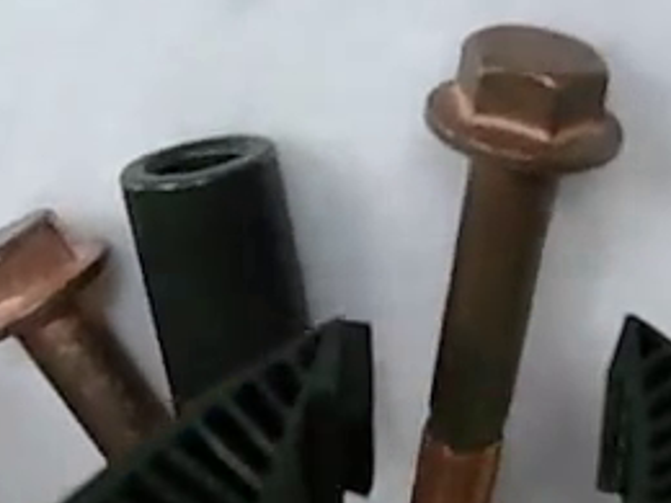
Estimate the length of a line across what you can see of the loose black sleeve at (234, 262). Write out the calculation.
True size ≈ 1.9 cm
Opposite edges: (146, 284), (296, 247)
Size in the image = √((296 − 146)² + (284 − 247)²) = 154 px
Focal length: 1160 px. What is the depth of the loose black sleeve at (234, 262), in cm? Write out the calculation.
Depth = focal length × true size ÷ size in the image = 1160 × 1.9 ÷ 154 = 14.3 cm
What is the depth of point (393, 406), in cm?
16.0
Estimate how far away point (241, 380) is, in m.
0.121
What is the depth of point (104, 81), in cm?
15.6
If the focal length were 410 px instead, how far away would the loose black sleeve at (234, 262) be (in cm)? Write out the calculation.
Depth = focal length × true size ÷ size in the image = 410 × 1.9 ÷ 154 = 5.1 cm
